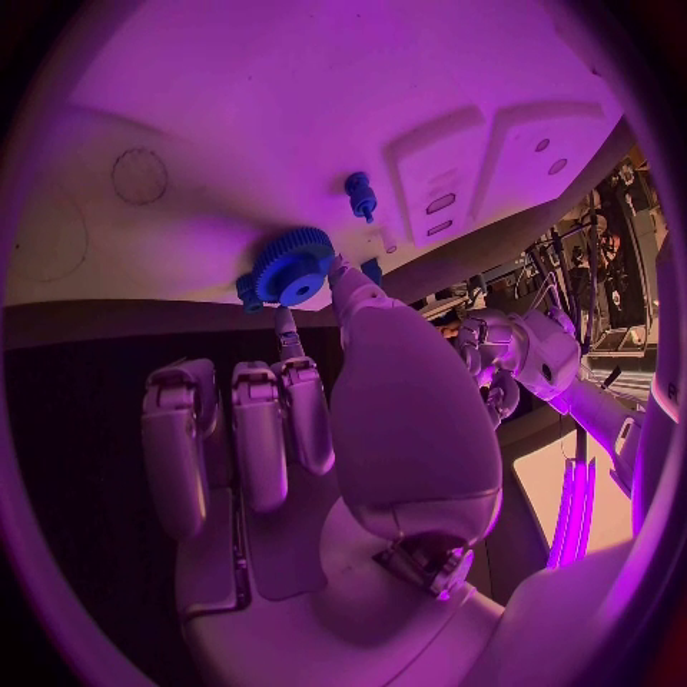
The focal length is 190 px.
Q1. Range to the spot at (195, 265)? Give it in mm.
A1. 101

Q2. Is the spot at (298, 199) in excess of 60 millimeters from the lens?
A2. yes

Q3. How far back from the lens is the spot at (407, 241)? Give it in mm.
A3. 178

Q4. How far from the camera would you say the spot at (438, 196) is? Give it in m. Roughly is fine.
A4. 0.11

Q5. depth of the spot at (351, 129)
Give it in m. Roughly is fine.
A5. 0.06

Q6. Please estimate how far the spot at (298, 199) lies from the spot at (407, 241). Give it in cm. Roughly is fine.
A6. 13

